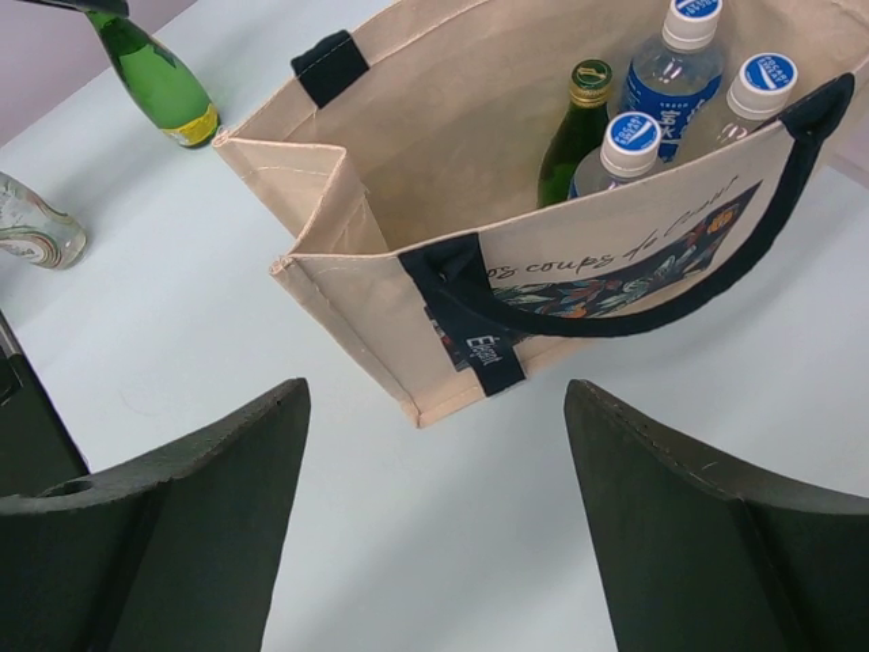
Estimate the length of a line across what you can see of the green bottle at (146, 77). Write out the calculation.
Physical span ≈ 6.0 cm
Edges: (129, 92), (174, 55)
Apparent span = sqrt((174 - 129)^2 + (92 - 55)^2) = 58 px
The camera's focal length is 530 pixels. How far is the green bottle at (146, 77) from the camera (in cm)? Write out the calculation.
Distance from the camera = focal length * physical span / apparent span = 530 * 6.0 / 58 = 54.8 cm
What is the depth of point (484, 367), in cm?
43.8
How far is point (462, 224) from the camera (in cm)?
47.5
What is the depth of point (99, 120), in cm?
66.3
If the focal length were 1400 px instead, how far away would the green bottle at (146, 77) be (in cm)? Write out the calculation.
Distance from the camera = focal length * physical span / apparent span = 1400 * 6.0 / 58 = 144.8 cm
